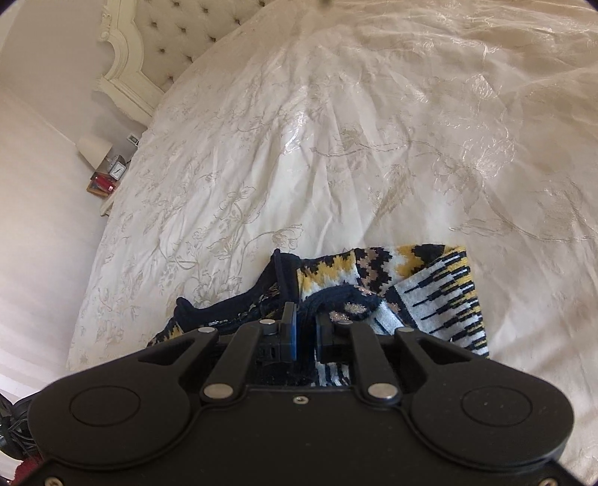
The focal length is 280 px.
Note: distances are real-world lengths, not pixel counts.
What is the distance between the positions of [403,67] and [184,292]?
463mm

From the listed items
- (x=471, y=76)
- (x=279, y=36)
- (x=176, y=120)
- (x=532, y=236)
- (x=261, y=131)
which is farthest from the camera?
(x=176, y=120)

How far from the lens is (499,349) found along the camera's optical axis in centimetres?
14.5

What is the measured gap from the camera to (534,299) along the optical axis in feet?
0.463

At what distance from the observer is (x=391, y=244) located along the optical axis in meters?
0.227

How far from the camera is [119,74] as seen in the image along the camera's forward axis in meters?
1.095

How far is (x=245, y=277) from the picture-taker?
31.3 centimetres

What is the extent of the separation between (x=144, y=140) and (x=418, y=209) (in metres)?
1.220

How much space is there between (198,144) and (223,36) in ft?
3.005

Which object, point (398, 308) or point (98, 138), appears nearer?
point (398, 308)

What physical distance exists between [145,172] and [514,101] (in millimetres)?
958

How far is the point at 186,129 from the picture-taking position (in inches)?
30.20

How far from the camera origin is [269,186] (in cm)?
35.6

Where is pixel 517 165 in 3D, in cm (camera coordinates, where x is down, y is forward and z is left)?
(-6.8, 17.6, -18.0)

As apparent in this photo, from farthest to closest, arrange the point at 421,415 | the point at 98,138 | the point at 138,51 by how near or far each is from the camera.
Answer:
the point at 98,138 → the point at 138,51 → the point at 421,415

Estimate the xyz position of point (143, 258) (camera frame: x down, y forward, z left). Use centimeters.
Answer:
(2.6, 50.2, 32.2)

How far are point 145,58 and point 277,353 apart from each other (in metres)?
1.640

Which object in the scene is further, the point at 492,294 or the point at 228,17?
the point at 228,17

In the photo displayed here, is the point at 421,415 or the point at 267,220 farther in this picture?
the point at 267,220

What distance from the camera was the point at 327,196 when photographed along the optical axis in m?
0.295

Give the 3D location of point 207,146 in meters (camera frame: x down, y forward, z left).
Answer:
(-0.225, 0.582, 0.214)

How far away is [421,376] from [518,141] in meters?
0.237

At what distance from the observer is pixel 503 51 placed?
0.728 ft
